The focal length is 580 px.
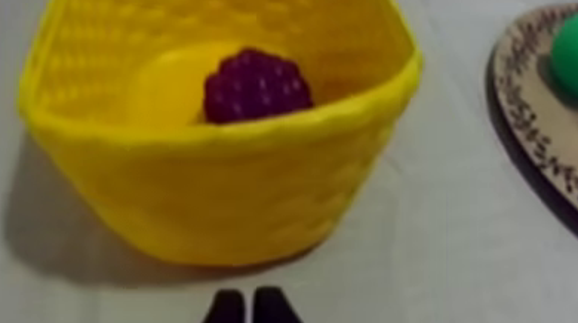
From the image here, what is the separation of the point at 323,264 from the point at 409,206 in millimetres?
69

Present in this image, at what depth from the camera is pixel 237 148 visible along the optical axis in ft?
0.737

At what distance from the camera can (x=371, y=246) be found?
327 mm

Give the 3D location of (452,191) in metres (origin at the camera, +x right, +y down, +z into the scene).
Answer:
(0.105, 0.019, 0.356)

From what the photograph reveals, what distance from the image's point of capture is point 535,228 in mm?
336

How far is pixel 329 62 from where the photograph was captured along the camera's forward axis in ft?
1.323

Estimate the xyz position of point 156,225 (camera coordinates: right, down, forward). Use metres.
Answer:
(-0.063, 0.031, 0.268)

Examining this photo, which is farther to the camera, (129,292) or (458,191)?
(458,191)

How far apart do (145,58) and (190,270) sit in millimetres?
191

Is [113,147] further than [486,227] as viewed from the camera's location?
No

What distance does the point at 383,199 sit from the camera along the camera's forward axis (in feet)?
1.154

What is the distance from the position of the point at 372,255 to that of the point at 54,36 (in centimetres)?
21.8

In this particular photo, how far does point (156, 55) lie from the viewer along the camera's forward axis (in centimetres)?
43.6

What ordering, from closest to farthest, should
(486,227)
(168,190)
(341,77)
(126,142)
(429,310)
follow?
(126,142) → (168,190) → (429,310) → (486,227) → (341,77)

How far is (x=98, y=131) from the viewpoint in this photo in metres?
0.224

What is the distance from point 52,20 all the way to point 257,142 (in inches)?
6.26

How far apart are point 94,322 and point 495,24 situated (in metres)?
0.417

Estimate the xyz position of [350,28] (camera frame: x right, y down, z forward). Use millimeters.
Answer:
(41, -88, 372)

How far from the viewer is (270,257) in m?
0.305

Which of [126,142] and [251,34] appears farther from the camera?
[251,34]

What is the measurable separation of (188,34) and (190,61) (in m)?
0.022

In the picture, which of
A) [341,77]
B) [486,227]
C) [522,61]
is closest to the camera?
[486,227]

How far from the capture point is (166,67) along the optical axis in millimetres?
434
